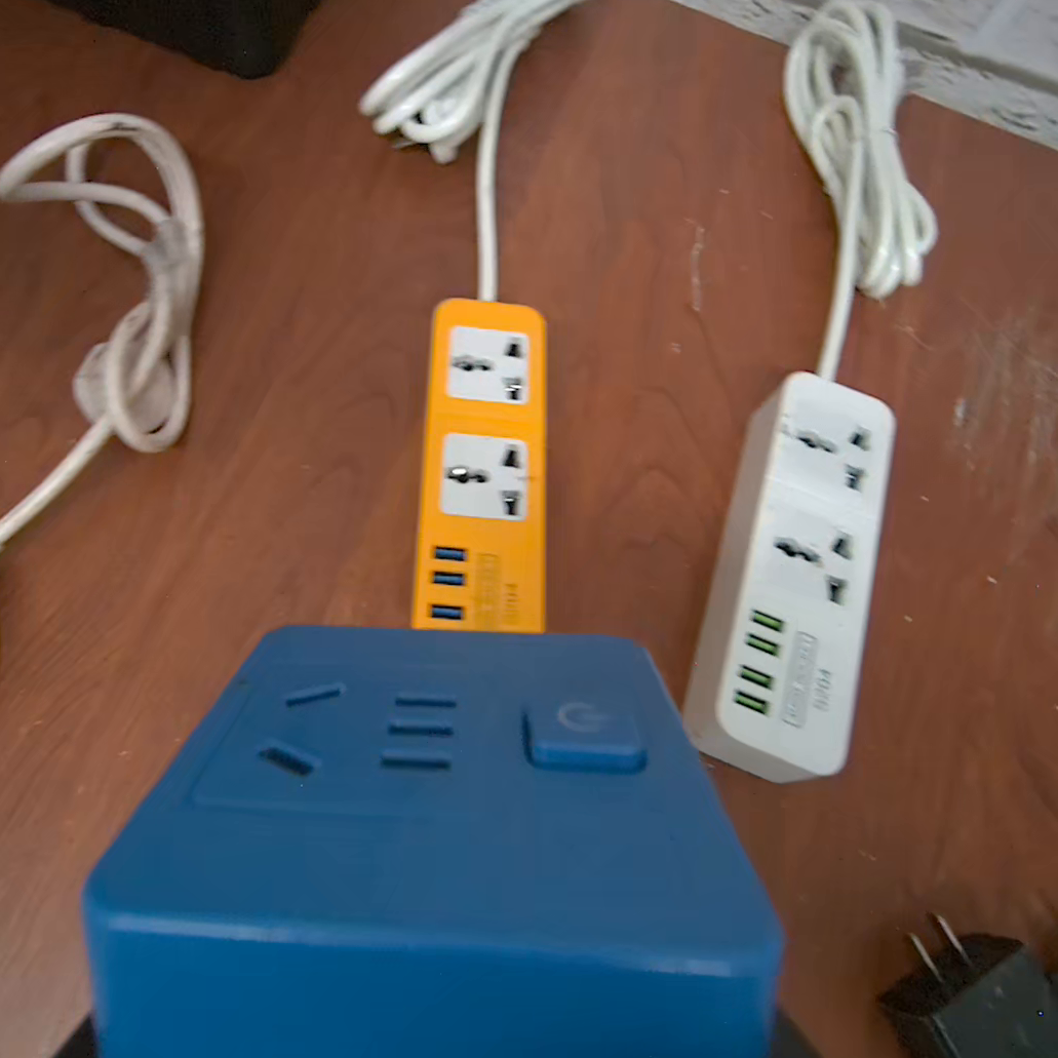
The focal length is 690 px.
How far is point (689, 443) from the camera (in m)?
0.324
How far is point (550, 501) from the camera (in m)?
0.308
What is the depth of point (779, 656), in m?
0.262
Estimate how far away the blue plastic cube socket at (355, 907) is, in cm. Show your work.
True size ≈ 5.9 cm
Opposite edges: (83, 907), (772, 907)
Size in pixels = 772 − 83 = 689 px
Distance from the camera = focal length × true size ÷ size in pixels = 690 × 5.9 ÷ 689 = 5.9 cm
